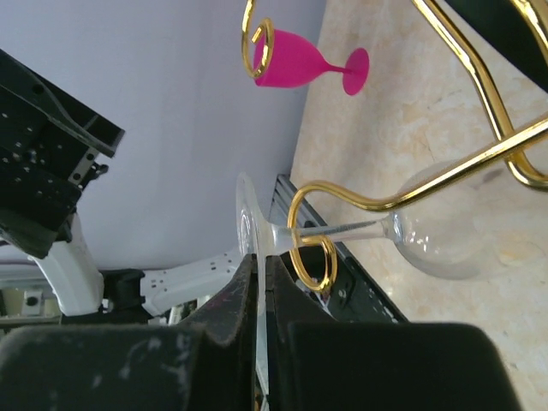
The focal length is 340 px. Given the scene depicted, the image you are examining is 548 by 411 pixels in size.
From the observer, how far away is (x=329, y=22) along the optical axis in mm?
630

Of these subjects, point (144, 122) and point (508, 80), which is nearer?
point (508, 80)

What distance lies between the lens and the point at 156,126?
2.378ft

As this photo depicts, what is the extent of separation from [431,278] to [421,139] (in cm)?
17.2

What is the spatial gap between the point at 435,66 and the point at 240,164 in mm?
518

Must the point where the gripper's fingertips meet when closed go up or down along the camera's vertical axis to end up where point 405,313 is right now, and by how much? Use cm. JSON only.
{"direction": "down", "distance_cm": 12.1}

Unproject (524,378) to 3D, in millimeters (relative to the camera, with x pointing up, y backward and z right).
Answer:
(-155, -302, 228)

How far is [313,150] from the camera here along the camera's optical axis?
0.692m

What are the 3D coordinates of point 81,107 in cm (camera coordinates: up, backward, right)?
(7.9, -26.0, -15.0)

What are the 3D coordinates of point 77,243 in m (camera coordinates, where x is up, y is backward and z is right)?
(-0.048, -0.449, -0.265)

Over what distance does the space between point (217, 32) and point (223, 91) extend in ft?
0.380

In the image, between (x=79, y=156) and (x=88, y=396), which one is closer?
(x=88, y=396)

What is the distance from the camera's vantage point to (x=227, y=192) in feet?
2.814

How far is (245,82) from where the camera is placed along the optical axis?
73.6 cm

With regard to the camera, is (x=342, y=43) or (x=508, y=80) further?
(x=342, y=43)

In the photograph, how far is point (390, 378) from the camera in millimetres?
31

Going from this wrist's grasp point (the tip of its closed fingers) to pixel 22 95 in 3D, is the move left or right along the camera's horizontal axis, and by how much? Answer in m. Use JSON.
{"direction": "left", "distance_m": 0.176}

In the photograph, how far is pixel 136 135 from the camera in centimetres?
72.2

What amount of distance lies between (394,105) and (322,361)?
0.490 m

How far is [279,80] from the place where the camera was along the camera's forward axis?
0.494 meters

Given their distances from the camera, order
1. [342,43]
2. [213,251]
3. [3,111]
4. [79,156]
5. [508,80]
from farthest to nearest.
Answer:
1. [213,251]
2. [342,43]
3. [508,80]
4. [79,156]
5. [3,111]

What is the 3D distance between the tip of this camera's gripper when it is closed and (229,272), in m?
0.429

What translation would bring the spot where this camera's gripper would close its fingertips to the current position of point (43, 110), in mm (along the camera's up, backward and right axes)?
(90, -89, -162)

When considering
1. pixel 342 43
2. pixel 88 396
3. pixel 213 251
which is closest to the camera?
pixel 88 396

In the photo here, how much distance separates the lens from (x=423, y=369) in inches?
1.23

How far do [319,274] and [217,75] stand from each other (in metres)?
0.462

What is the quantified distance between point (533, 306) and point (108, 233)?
820 mm
